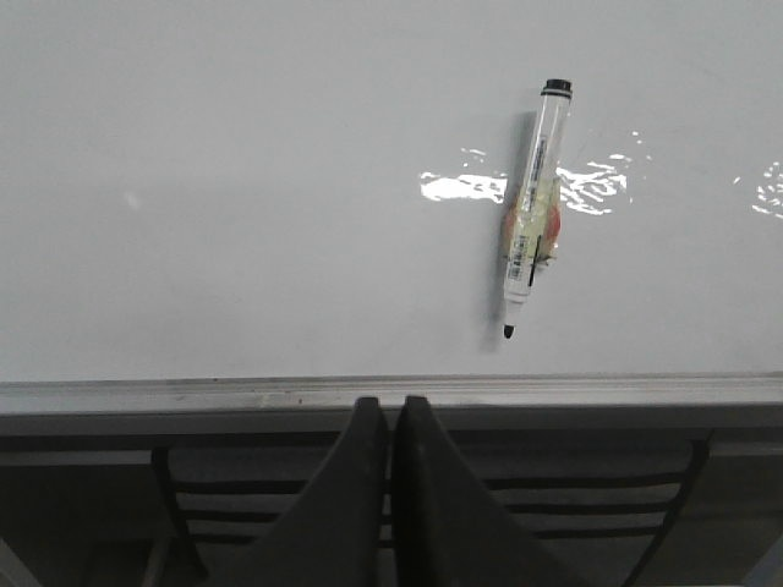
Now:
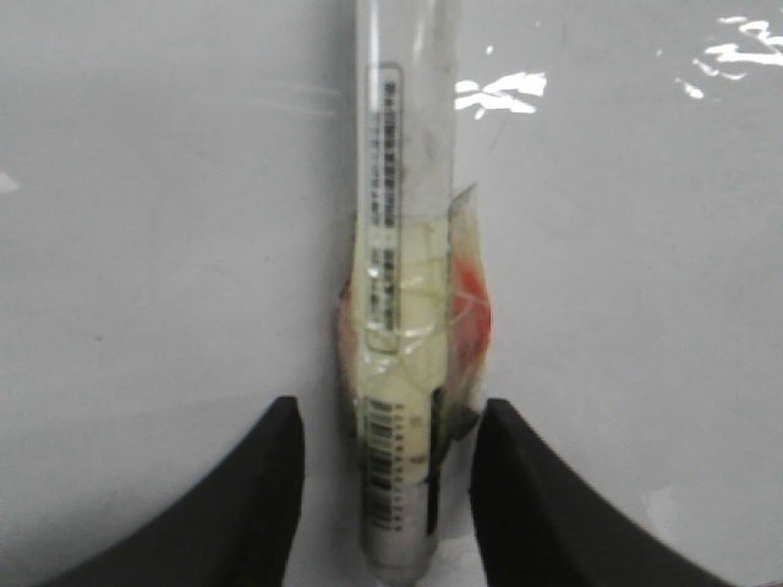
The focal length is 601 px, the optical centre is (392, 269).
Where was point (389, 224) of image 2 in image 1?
[535, 180]
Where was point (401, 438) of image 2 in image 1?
[526, 248]
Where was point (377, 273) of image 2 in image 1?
[528, 193]
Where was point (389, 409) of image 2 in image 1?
[524, 237]
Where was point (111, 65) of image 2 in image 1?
[452, 122]
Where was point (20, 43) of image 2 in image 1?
[426, 111]
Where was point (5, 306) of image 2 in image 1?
[399, 193]
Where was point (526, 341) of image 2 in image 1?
[572, 240]
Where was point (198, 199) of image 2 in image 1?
[467, 168]
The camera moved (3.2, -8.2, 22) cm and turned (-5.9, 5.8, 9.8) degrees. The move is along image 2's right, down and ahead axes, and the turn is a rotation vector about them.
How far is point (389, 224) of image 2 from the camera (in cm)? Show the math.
Same point in image 1: (535, 180)
Lens distortion: small
With the camera's turn undone = (535, 180) rotated by (5.9, -5.8, -9.8) degrees = (452, 100)
Disparity in y = 100 − 224 = -124 px
Pixels from centre = 100 − 269 = -169 px
Depth = (focal length × move down − pixels from centre × move ahead) / disparity = (601 × (-8.2) − (-169) × 22) / (-124) = (-4928.2 − (-3718)) / (-124) = -1210.2 / (-124) = 9.8 cm
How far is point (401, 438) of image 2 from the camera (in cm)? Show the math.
Same point in image 1: (526, 248)
Lens distortion: small
With the camera's turn undone = (526, 248) rotated by (5.9, -5.8, -9.8) degrees = (454, 169)
Disparity in y = 169 − 438 = -269 px
Pixels from centre = 169 − 269 = -100 px
Depth = (focal length × move down − pixels from centre × move ahead) / disparity = (601 × (-8.2) − (-100) × 22) / (-269) = (-4928.2 − (-2200)) / (-269) = -2728.2 / (-269) = 10.1 cm
